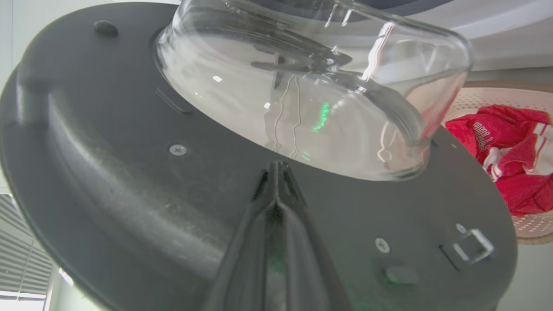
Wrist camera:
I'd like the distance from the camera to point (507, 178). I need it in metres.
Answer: Its depth is about 0.391 metres.
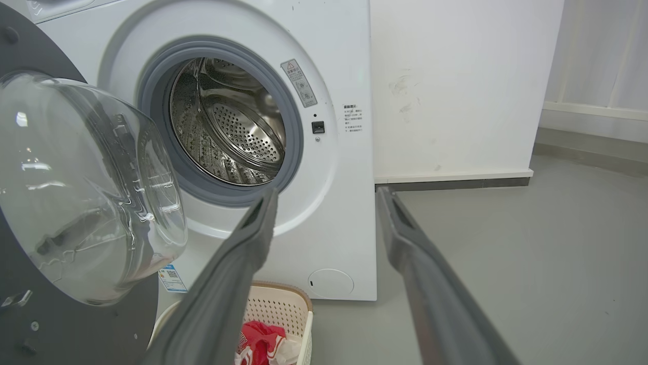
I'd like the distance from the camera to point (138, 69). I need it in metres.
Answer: Its depth is about 0.458 metres.
